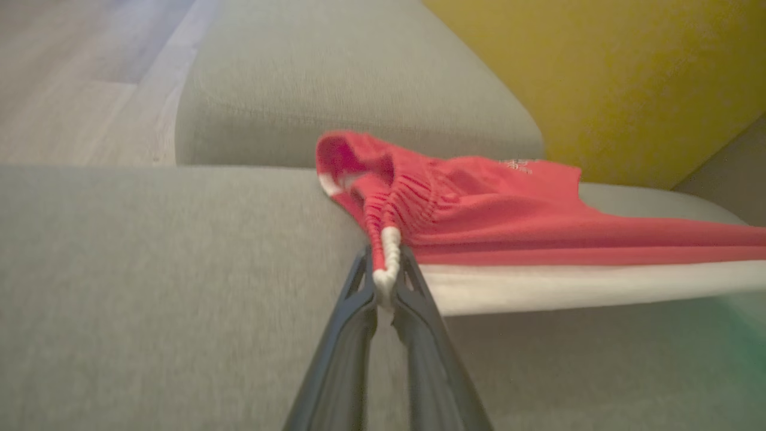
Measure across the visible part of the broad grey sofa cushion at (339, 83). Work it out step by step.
True size ≈ 49.8 cm
Opposite edges: (186, 83), (502, 83)
Apparent size = 502 - 186 = 316 px
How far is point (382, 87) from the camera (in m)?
0.415
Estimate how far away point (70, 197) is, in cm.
16.6
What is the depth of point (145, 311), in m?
0.131
